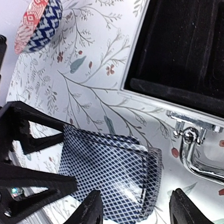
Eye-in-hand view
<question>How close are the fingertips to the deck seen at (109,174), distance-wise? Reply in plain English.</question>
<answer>It measures 0.03 m.</answer>
